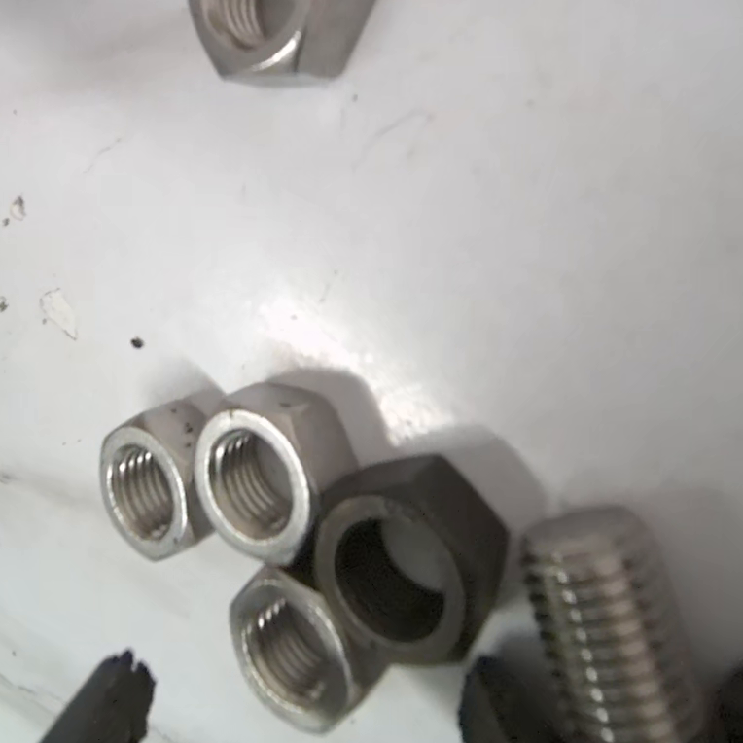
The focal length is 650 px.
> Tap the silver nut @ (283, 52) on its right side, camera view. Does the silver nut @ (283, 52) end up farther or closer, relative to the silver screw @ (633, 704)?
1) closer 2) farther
2) farther
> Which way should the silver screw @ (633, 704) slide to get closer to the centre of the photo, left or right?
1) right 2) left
2) left
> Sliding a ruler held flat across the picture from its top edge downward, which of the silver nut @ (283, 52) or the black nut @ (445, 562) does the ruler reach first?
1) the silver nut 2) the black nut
1) the silver nut
